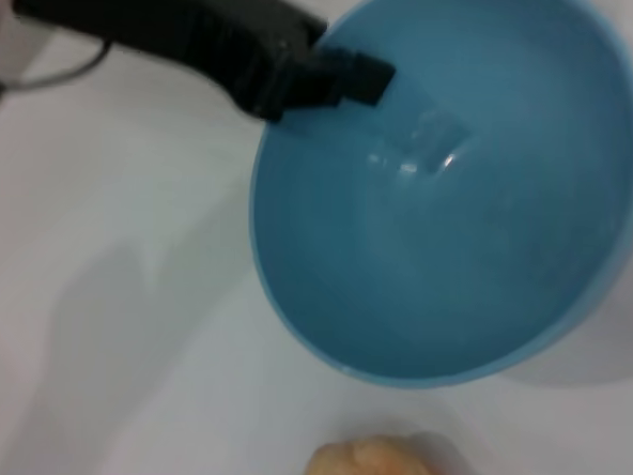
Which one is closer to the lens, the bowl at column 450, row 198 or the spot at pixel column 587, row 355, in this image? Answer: The spot at pixel column 587, row 355
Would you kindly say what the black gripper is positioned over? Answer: The black gripper is over the rim of the blue bowl.
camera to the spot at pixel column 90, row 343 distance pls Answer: 17 inches
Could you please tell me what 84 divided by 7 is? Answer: It is 12.
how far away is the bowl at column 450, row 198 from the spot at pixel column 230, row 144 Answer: 7 inches
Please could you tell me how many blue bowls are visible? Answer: There is one blue bowl visible.
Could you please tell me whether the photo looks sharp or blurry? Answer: The photo looks somewhat blurry.
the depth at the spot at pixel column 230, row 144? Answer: 17 inches
